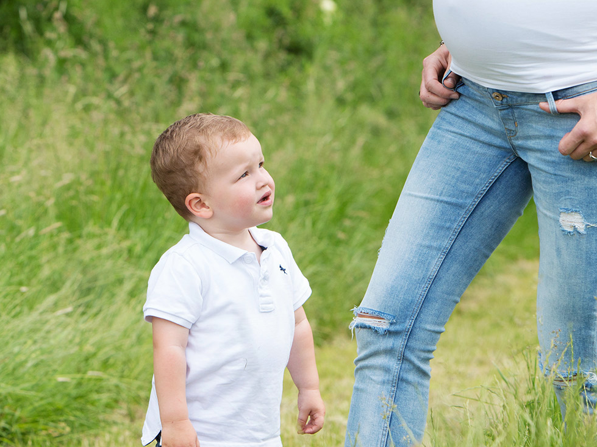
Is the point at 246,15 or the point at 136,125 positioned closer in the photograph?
the point at 136,125

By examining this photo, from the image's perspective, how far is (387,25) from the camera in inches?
678

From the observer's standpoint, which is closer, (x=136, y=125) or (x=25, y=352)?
(x=25, y=352)

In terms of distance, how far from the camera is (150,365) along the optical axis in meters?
7.91

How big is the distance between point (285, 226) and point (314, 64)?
4.34 meters

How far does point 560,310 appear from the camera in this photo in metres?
4.51

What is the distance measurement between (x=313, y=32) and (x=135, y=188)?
6.78 metres

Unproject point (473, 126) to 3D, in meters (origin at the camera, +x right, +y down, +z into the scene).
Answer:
(0.41, -0.23, 4.78)

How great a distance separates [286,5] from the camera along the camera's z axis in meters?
16.7

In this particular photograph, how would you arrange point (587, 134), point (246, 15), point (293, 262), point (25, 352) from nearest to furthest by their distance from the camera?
point (587, 134), point (293, 262), point (25, 352), point (246, 15)

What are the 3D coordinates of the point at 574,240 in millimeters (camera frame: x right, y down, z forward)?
(598, 38, 4379)

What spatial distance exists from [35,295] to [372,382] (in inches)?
130

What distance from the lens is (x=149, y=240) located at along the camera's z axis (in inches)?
359

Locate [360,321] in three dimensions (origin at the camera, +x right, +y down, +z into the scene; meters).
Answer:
(0.15, 0.24, 4.85)

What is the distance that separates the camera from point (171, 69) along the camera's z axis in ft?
35.9

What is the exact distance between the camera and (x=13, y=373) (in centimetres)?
700

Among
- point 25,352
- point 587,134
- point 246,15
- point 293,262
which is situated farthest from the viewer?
point 246,15

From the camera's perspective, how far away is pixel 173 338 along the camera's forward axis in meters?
4.45

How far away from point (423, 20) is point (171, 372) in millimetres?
13092

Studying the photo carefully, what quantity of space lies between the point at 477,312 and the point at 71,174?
9.01 ft

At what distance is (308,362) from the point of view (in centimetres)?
501

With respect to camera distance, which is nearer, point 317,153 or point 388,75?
point 317,153

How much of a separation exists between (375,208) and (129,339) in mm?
4114
